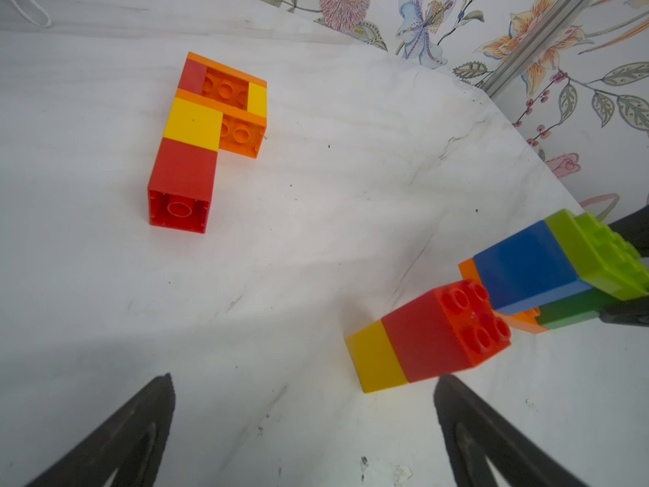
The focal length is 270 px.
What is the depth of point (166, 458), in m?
0.115
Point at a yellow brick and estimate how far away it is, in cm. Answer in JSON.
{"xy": [380, 374], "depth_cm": 15.1}
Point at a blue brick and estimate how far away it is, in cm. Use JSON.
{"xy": [529, 276], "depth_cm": 12.8}
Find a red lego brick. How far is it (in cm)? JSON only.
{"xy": [445, 330], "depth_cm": 11.7}
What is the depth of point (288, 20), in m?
0.400
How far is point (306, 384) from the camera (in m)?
0.153
